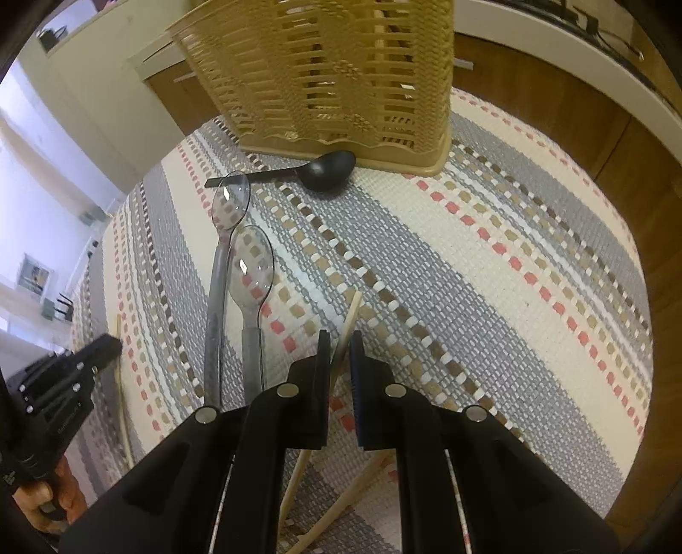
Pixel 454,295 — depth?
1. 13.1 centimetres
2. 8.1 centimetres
1.
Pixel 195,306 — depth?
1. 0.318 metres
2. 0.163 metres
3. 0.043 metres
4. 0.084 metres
2.
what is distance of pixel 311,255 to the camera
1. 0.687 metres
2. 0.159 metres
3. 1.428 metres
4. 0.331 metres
2.
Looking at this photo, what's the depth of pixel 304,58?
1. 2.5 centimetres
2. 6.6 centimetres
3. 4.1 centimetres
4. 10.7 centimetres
4.
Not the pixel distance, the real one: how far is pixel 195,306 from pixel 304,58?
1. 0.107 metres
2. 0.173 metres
2.
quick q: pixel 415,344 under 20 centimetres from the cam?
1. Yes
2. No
1.
